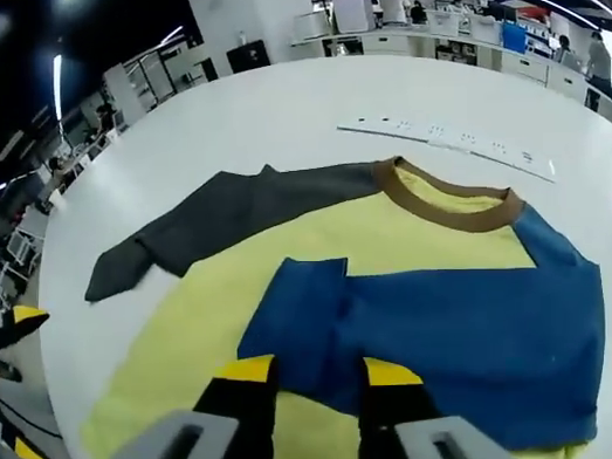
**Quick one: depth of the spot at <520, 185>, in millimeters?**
Close to 179 mm.

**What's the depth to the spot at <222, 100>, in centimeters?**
65.8 cm from the camera.

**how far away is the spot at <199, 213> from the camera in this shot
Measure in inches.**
9.8 in from the camera.

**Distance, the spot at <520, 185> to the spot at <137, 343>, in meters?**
Around 0.396 m.

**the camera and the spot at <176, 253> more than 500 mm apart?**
no

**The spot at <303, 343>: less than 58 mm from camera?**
no

